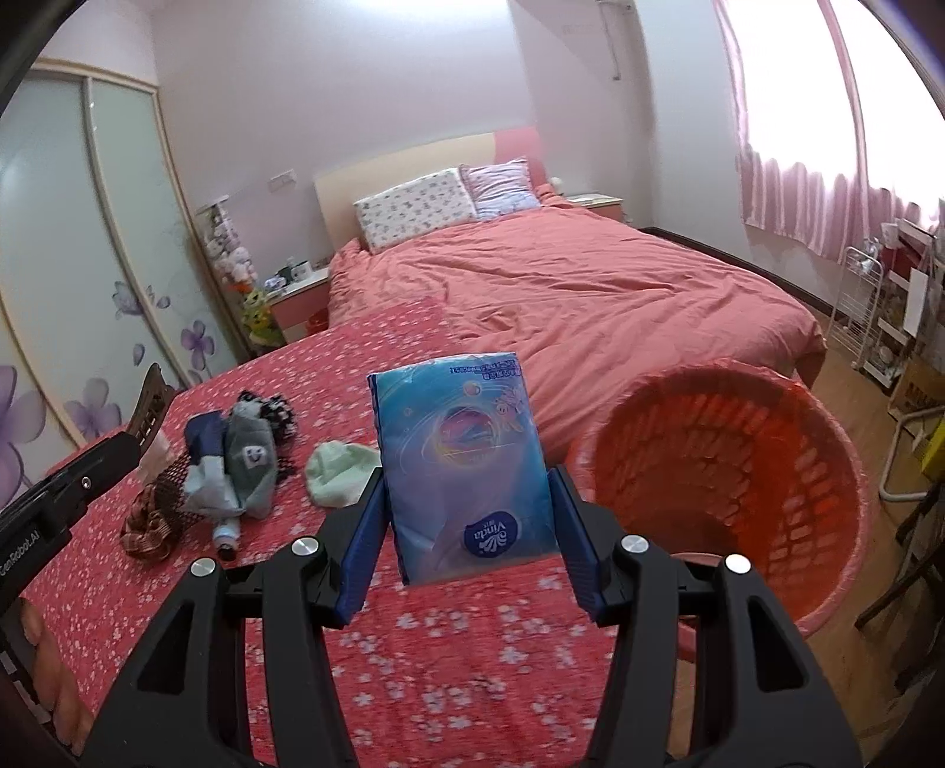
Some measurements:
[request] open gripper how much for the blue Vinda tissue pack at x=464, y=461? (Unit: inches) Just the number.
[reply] 1.9
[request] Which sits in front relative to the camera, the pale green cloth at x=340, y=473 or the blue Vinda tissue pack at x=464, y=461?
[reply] blue Vinda tissue pack
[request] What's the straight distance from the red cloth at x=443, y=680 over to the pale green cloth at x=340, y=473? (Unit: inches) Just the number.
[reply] 7.1
